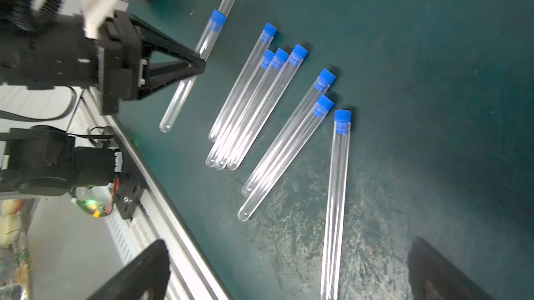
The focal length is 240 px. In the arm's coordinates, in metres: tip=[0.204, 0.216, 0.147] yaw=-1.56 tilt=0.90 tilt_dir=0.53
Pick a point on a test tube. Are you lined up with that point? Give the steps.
Test tube: at (342, 115)
Where the gripper would land if lowered straight down: (370, 222)
Offset right in the picture ≈ -0.014 m
Offset up in the picture ≈ 0.087 m
Picture right, in the arm's axes = (cos(yaw), sin(yaw)) = (cos(-1.56), sin(-1.56)) = (0.011, -1.000)
Picture up, in the arm's axes = (-sin(yaw), cos(yaw)) = (1.000, 0.011)
Move = offset right × picture right + offset up × picture up = -0.014 × (0.011, -1.000) + 0.087 × (1.000, 0.011) = (0.087, 0.015) m
Goal = tip + move = (0.204, 0.216) + (0.087, 0.015) = (0.291, 0.231) m
Distance to move = √(0.087² + 0.015²) = 0.088 m
Lined up (within 0.02 m)? 0.088 ≥ 0.02, so no
